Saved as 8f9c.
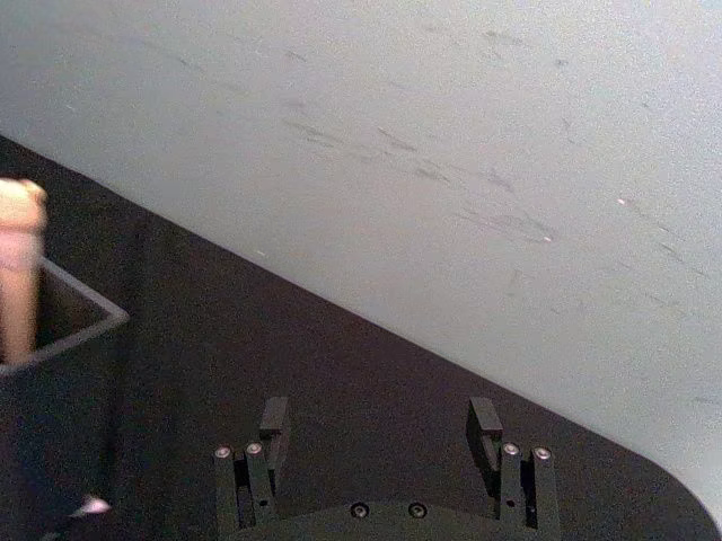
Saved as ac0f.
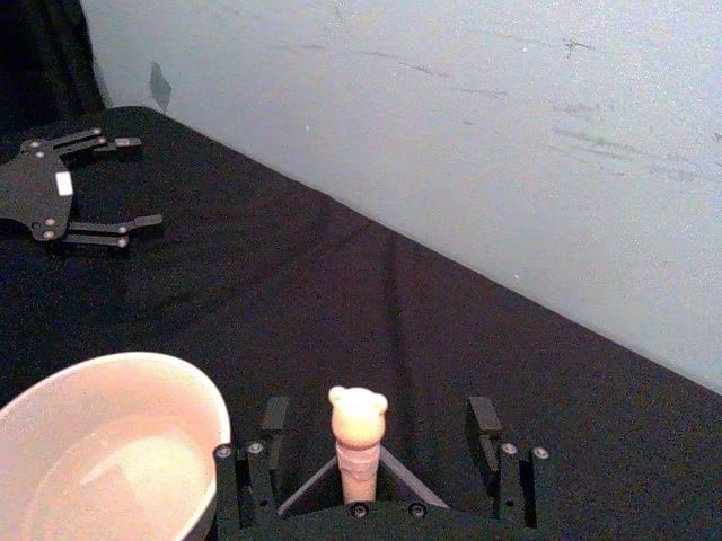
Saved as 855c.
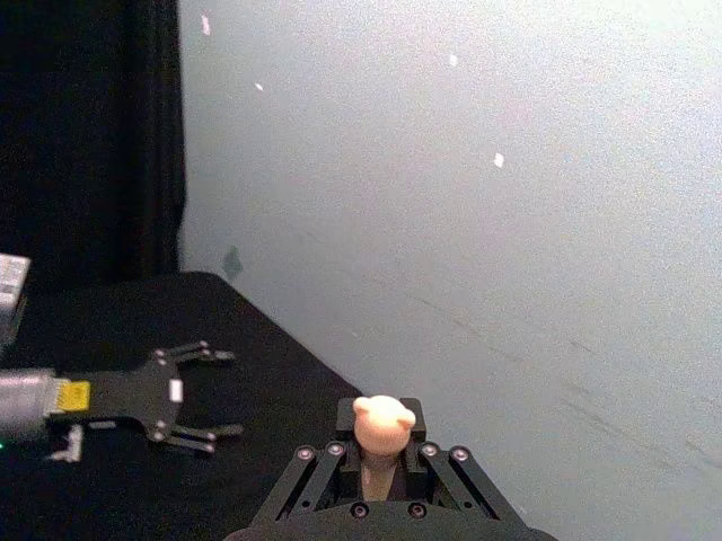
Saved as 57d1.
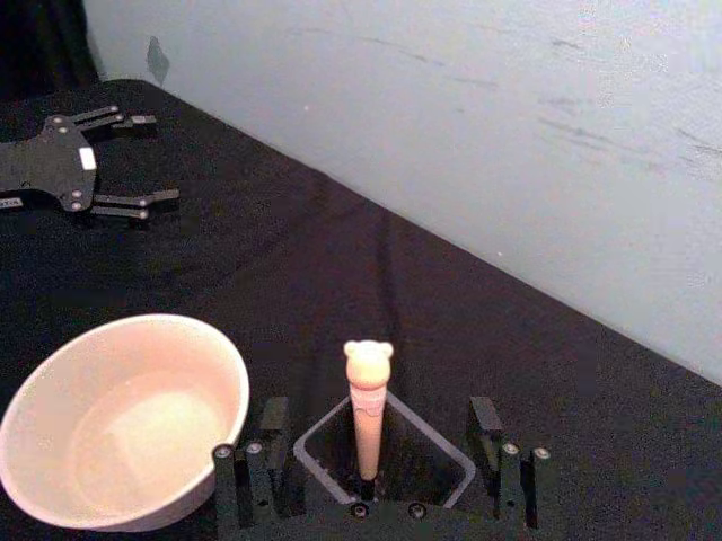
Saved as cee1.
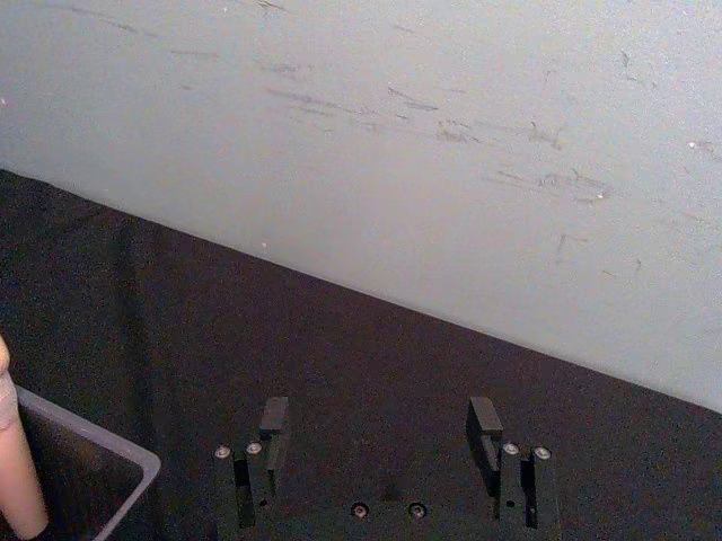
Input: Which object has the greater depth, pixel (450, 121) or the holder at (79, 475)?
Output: pixel (450, 121)
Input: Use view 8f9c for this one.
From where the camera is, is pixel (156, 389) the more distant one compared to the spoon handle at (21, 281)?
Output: yes
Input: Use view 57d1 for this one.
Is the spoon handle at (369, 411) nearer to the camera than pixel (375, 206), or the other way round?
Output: the spoon handle at (369, 411)
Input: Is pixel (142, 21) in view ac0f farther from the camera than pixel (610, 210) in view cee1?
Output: yes
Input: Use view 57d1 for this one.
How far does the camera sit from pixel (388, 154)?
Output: 50.1 cm
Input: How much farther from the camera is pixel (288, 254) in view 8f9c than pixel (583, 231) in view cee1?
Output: 13.7 cm
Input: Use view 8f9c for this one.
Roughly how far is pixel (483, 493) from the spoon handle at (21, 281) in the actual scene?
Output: 31.3 cm
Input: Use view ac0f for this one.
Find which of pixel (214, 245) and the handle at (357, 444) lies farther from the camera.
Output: pixel (214, 245)
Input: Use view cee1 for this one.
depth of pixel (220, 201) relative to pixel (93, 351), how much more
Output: 11.7 cm
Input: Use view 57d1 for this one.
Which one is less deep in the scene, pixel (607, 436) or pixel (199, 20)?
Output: pixel (607, 436)
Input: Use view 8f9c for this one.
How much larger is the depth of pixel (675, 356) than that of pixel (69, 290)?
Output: 18.8 cm
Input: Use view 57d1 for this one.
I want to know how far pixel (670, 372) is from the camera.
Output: 38.3 cm
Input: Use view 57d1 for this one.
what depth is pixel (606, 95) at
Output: 33.5 cm
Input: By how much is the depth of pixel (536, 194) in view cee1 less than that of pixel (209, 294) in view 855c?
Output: 47.2 cm
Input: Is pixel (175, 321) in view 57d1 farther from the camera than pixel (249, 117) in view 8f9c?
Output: no
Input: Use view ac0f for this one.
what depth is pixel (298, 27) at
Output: 46.5 cm
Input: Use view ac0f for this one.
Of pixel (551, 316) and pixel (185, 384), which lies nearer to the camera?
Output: pixel (185, 384)
